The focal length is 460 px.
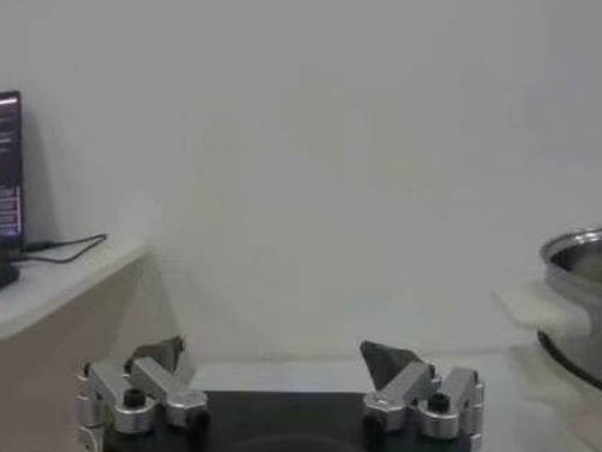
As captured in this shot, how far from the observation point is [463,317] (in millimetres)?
708

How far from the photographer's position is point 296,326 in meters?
0.720

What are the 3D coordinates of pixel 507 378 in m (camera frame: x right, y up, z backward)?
(0.272, -0.203, -0.637)

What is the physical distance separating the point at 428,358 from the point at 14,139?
2.337ft

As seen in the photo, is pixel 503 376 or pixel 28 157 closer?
pixel 503 376

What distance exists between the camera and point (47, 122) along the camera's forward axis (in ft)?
2.314

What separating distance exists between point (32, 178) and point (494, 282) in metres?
0.735

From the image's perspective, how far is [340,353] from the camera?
719mm

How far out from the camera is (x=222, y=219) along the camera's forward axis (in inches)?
27.86

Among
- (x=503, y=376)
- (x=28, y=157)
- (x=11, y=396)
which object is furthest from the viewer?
(x=11, y=396)

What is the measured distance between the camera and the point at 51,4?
0.684 m

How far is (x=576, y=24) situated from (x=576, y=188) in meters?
0.217

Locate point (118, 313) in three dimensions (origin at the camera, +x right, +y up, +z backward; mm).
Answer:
(-301, -145, -733)

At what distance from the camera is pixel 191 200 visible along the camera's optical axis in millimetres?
706

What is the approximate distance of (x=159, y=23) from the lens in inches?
26.71

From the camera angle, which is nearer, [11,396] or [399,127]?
[399,127]

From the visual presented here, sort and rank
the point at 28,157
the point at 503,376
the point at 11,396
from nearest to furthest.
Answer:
1. the point at 503,376
2. the point at 28,157
3. the point at 11,396

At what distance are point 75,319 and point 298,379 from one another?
388mm

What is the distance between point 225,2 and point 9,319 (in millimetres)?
518

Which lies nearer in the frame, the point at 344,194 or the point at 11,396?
the point at 344,194

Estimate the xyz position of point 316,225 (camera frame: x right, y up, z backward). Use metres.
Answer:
(0.021, 0.001, -0.702)

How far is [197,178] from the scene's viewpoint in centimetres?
70.2

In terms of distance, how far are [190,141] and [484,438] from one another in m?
0.545
